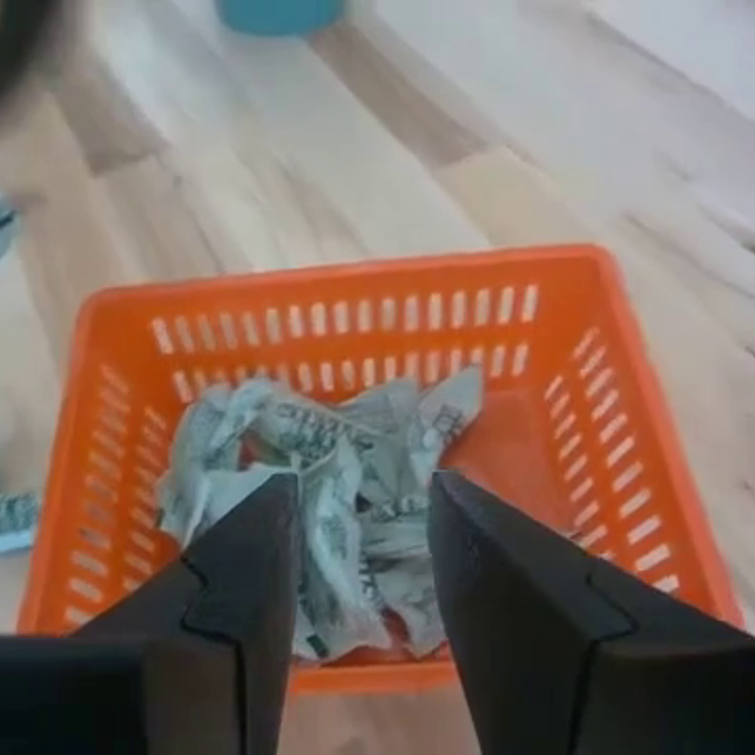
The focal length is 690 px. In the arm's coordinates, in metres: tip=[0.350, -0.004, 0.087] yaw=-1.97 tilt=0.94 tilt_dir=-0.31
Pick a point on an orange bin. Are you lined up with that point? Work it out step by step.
Orange bin: at (581, 389)
Spot straight below the gripper: (375, 614)
Error right in the picture ~ 0.064 m
Error up in the picture ~ 0.063 m
Picture right, in the arm's axes = (cos(yaw), sin(yaw)) = (cos(-1.97), sin(-1.97)) = (-0.389, -0.921)
Picture up, in the arm's axes = (-sin(yaw), cos(yaw)) = (0.921, -0.389)
Move = error right * picture right + error up * picture up = 0.064 * (-0.389, -0.921) + 0.063 * (0.921, -0.389) = (0.033, -0.083) m
New position = tip + move = (0.350, -0.004) + (0.033, -0.083) = (0.383, -0.087) m
Length of the move = sqrt(0.033**2 + (-0.083)**2) = 0.089 m
Lined up (within 0.02 m)? 0.089 >= 0.02, so no
